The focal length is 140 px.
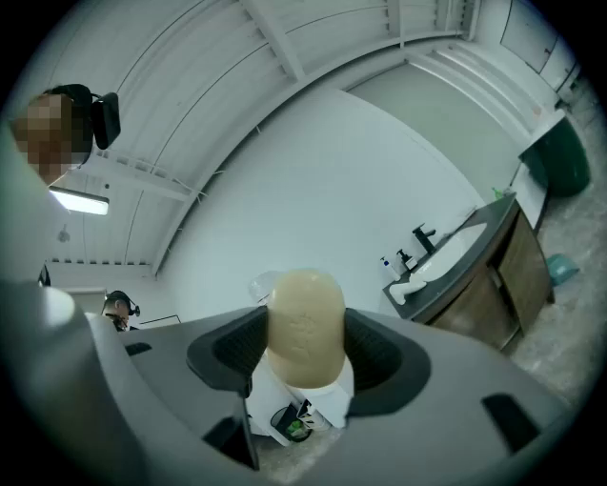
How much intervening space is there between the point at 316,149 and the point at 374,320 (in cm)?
129.7

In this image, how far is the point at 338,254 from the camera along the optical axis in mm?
946

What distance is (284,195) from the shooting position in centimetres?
113.8

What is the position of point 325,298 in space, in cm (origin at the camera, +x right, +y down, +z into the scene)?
(1.4, 3.6, 8.9)

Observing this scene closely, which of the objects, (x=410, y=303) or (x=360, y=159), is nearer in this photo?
(x=410, y=303)

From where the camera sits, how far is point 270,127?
1.29 m

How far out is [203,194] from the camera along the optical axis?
1.57m

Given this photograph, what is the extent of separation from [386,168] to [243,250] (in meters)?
1.33

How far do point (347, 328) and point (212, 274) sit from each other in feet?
5.48

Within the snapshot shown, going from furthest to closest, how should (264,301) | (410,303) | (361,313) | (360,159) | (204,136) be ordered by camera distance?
(204,136) > (360,159) > (264,301) > (410,303) > (361,313)

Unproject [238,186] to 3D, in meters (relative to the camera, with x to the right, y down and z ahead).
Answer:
(-0.667, -0.582, 1.347)

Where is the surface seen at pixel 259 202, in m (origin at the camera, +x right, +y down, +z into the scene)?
(-0.391, -0.361, 1.225)

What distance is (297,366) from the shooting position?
0.261 ft

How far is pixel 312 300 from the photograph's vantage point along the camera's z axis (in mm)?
89

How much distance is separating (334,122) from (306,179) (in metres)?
0.62

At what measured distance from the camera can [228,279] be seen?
50.84 inches

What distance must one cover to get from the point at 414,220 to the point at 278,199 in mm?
1020

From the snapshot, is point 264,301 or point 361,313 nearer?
point 361,313

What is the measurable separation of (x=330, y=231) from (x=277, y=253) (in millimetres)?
440

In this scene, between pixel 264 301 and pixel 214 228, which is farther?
pixel 214 228

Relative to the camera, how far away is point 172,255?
1.81 meters

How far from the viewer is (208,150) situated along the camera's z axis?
117.6 cm

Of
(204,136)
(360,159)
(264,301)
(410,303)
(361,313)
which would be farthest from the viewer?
(204,136)
